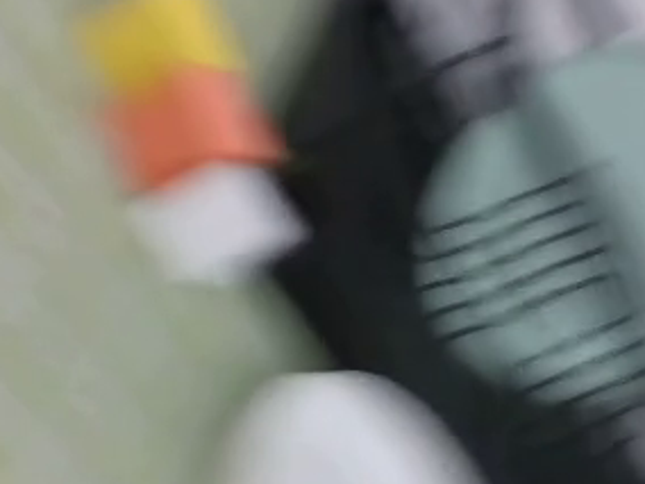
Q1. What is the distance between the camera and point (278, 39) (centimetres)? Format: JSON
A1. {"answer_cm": 71.7}

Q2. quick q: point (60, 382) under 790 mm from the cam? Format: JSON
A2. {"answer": true}

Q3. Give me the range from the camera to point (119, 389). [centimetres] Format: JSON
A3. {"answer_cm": 44.0}

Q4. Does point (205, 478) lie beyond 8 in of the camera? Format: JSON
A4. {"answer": true}

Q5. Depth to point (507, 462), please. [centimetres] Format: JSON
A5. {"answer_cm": 65.2}

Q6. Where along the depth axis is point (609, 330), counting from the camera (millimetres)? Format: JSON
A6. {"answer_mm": 689}

